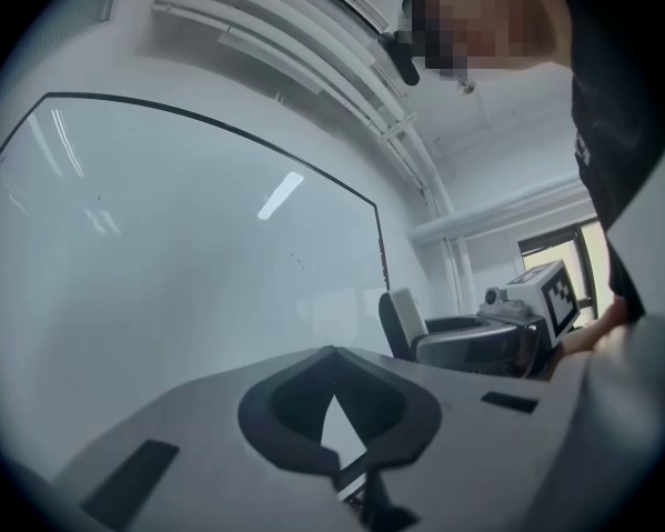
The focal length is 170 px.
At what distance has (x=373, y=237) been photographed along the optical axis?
2.055 ft

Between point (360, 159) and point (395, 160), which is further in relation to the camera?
point (395, 160)

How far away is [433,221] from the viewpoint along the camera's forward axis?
1542 mm

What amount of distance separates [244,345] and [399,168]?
2486 millimetres

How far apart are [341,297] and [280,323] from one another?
181mm

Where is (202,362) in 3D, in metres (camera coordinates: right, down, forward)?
(-0.200, 0.150, 0.200)

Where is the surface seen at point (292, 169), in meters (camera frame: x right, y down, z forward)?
(-0.113, -0.272, 0.426)

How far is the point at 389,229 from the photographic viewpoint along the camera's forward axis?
4.475ft

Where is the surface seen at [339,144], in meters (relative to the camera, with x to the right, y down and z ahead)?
(0.053, -1.000, 1.202)

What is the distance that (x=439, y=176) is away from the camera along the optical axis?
5.001 feet

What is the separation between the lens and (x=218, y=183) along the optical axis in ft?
0.92

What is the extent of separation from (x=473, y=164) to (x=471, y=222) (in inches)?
34.40

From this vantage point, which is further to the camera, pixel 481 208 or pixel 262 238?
pixel 481 208

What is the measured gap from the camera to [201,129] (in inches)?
10.36

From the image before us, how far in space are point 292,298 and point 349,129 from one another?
1.82 metres

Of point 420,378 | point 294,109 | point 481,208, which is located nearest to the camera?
point 420,378

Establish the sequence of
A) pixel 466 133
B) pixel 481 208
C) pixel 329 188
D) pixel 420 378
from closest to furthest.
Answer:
pixel 420 378 < pixel 329 188 < pixel 481 208 < pixel 466 133

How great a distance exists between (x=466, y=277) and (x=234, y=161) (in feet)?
6.78

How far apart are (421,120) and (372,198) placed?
1.32 meters

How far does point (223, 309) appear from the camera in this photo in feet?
0.81

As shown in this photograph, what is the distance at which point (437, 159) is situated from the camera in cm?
174.5

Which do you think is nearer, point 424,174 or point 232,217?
point 232,217

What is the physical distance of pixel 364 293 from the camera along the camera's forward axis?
0.51 metres
